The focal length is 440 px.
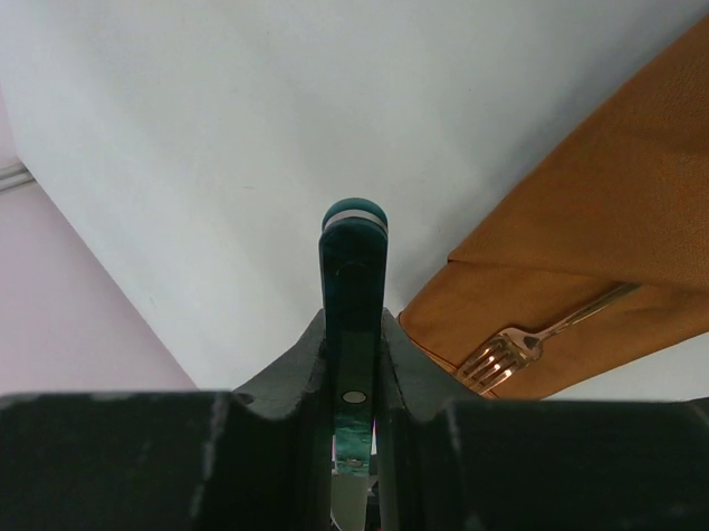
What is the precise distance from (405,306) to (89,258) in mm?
727

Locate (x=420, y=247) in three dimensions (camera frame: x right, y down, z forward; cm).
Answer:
(3.9, -1.1, 25.8)

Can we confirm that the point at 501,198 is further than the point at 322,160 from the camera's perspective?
No

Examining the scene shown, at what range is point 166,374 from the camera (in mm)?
768

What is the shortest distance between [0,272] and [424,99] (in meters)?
0.819

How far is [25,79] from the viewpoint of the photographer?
1.839ft

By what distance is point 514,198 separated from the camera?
0.189 metres

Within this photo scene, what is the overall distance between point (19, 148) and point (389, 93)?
782 millimetres

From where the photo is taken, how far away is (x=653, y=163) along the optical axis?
0.475 feet

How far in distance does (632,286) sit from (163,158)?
39.9cm

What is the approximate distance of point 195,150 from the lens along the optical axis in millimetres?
373

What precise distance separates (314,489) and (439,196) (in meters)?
0.184

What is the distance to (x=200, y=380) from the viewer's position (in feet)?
2.309

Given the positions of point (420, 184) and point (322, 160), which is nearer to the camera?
point (420, 184)

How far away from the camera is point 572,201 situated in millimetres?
169

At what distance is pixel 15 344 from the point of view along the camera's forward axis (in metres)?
0.694

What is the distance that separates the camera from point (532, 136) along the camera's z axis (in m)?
0.185

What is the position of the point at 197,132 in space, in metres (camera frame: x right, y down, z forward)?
(-0.129, -0.109, 0.357)

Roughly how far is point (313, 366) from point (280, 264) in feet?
0.928

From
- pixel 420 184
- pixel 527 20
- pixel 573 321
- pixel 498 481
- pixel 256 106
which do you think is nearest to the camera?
pixel 498 481

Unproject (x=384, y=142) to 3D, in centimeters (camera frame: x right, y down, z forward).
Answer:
(1.6, -6.7, 23.8)

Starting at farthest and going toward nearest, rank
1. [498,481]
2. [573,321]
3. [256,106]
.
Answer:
[256,106]
[573,321]
[498,481]

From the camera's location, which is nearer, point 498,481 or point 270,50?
point 498,481
